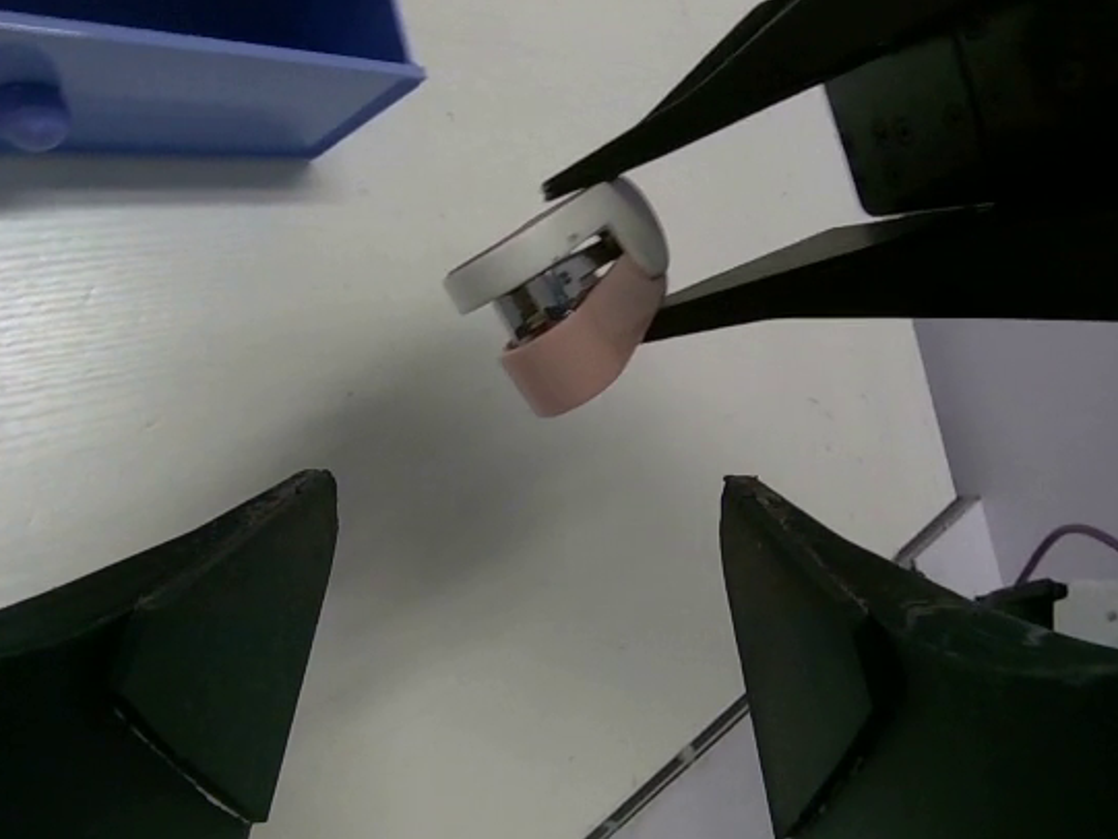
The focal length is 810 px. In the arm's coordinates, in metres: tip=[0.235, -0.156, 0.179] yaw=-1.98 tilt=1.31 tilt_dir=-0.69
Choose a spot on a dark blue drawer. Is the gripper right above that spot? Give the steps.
Dark blue drawer: at (110, 32)
Going straight down, the gripper lands at: (166, 557)
Gap right in the picture ≈ -0.061 m
Gap up in the picture ≈ 0.122 m
Picture right, in the arm's axes = (cos(yaw), sin(yaw)) = (cos(-1.98), sin(-1.98)) = (-0.398, -0.917)
Picture up, in the arm's axes = (-sin(yaw), cos(yaw)) = (0.917, -0.398)
Move = gap right × picture right + gap up × picture up = -0.061 × (-0.398, -0.917) + 0.122 × (0.917, -0.398) = (0.136, 0.007) m
Goal = tip + move = (0.235, -0.156) + (0.136, 0.007) = (0.371, -0.149) m
Length of the move = √(0.136² + 0.007²) = 0.136 m
Lined up (within 0.02 m)? 0.136 ≥ 0.02, so no
